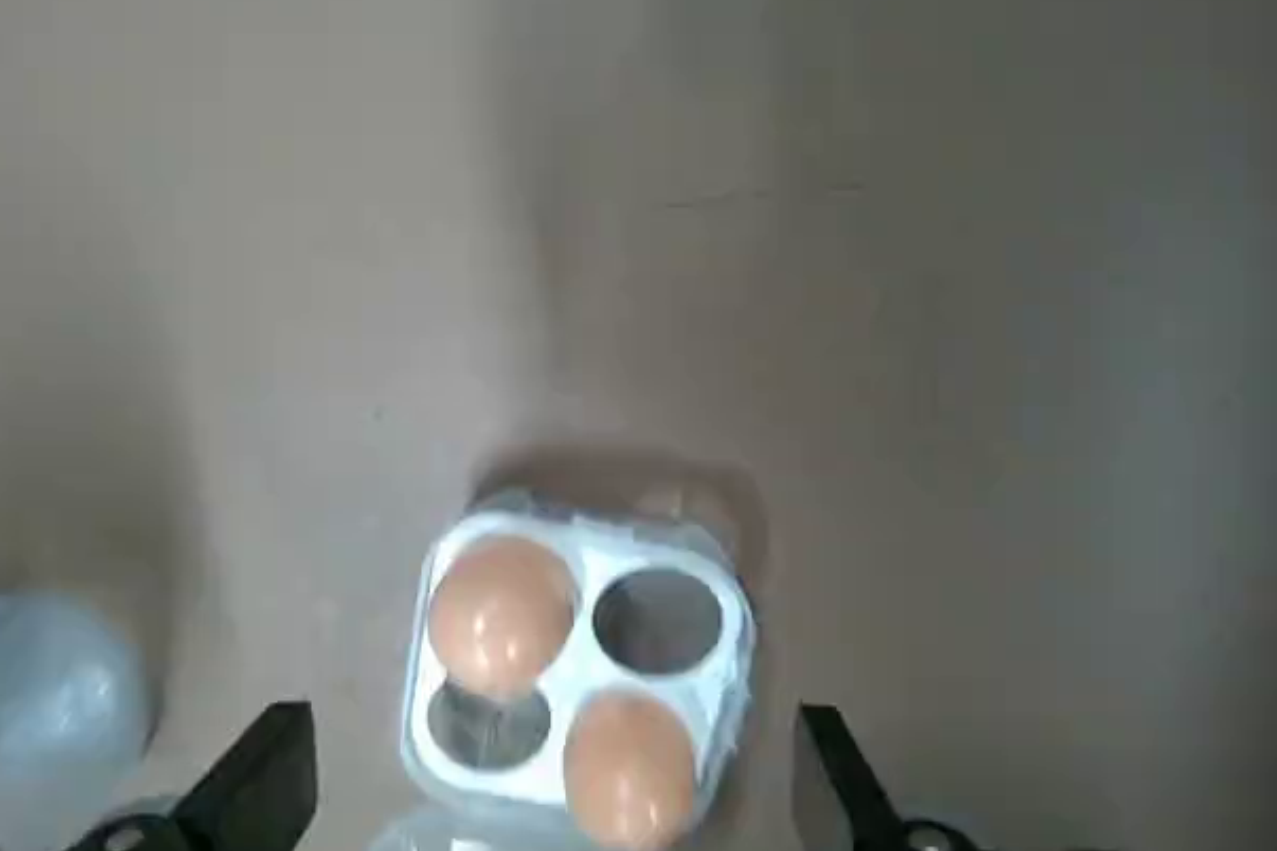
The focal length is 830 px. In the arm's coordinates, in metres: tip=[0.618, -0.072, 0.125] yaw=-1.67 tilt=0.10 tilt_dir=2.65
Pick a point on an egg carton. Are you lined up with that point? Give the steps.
Egg carton: pixel (479, 756)
Going straight down, the gripper lands at: (595, 541)
Error right in the picture ~ -0.040 m
Error up in the picture ~ -0.079 m
Picture right, in the arm's axes = (cos(yaw), sin(yaw)) = (cos(-1.67), sin(-1.67)) = (-0.099, -0.995)
Picture up, in the arm's axes = (-sin(yaw), cos(yaw)) = (0.995, -0.099)
Move = error right * picture right + error up * picture up = -0.040 * (-0.099, -0.995) + (-0.079) * (0.995, -0.099) = (-0.075, 0.048) m
Goal = tip + move = (0.618, -0.072) + (-0.075, 0.048) = (0.543, -0.024) m
Distance to move = sqrt((-0.075)**2 + 0.048**2) = 0.089 m
Lined up (within 0.02 m)? 0.089 >= 0.02, so no
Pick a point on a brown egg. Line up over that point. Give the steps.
Brown egg: pixel (630, 748)
Going straight down, the gripper lands at: (595, 541)
Error right in the picture ~ 0.011 m
Error up in the picture ~ -0.064 m
Picture right, in the arm's axes = (cos(yaw), sin(yaw)) = (cos(-1.67), sin(-1.67)) = (-0.099, -0.995)
Picture up, in the arm's axes = (-sin(yaw), cos(yaw)) = (0.995, -0.099)
Move = error right * picture right + error up * picture up = 0.011 * (-0.099, -0.995) + (-0.064) * (0.995, -0.099) = (-0.065, -0.005) m
Goal = tip + move = (0.618, -0.072) + (-0.065, -0.005) = (0.553, -0.077) m
Distance to move = sqrt((-0.065)**2 + (-0.005)**2) = 0.065 m
Lined up before moving (within 0.02 m)? 0.065 >= 0.02, so no
